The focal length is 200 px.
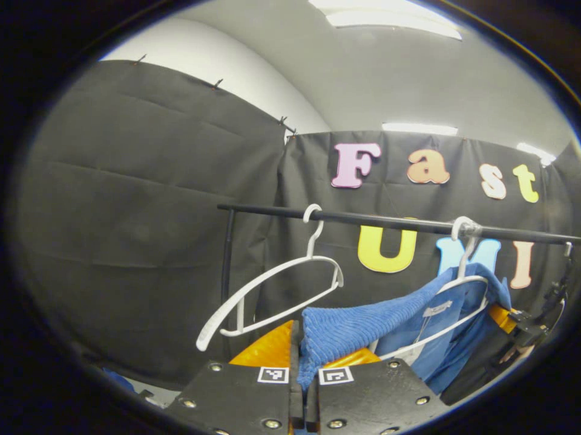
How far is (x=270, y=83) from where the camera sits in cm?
160.3

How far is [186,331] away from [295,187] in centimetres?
111.0

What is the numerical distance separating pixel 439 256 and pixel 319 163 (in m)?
0.915

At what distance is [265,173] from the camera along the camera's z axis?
1179mm

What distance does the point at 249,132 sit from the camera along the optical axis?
1.109 meters

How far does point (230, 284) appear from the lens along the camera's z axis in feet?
2.971

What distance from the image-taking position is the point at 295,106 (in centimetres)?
197.6

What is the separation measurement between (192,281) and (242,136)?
0.962 m

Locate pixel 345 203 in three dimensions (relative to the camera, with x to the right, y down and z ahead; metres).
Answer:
(0.302, -0.090, 1.033)

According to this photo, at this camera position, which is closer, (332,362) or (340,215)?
(332,362)

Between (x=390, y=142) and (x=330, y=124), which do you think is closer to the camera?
(x=390, y=142)

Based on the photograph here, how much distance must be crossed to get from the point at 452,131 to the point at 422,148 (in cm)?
216.8

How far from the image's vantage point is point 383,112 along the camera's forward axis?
2.175m

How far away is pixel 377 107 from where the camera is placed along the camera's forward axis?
6.998 feet

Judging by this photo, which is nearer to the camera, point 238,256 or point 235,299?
point 235,299

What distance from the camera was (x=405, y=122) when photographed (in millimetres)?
2205

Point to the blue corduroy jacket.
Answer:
[358,329]

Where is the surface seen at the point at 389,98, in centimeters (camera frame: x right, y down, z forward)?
(128.6, -184.5, 186.0)
